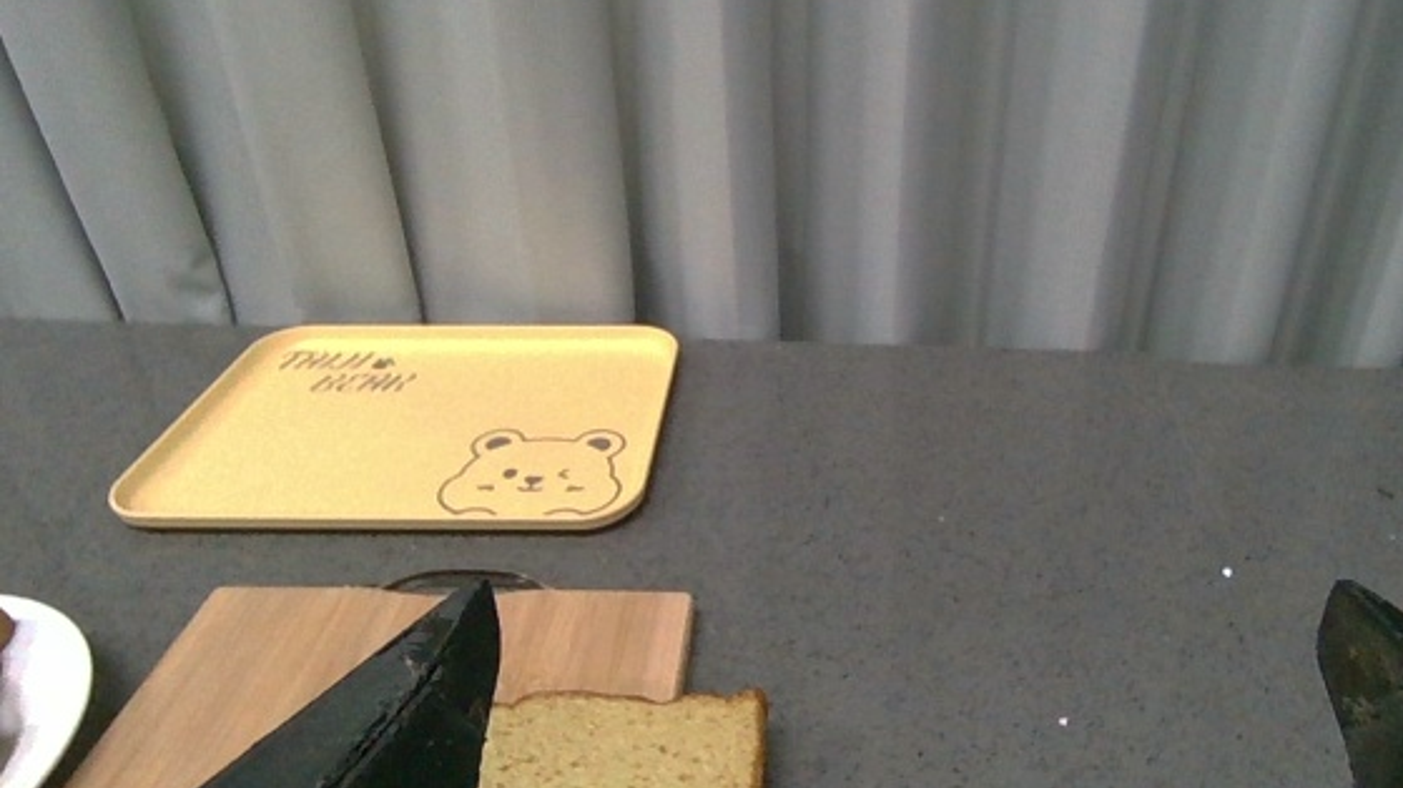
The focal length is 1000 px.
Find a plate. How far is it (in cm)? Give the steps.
Pixel: (355, 425)
Edges: (171, 426), (658, 426)
Size in pixels = 658 - 171 = 487 px
Physical size ≈ 31.2 cm
Distance = focal length * physical size / size in pixels = 1000 * 31.2 / 487 = 64.1 cm
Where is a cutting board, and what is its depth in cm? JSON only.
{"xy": [259, 651], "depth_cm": 45.6}
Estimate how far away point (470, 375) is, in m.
0.71
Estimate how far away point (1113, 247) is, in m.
0.71
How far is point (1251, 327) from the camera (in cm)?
73.7
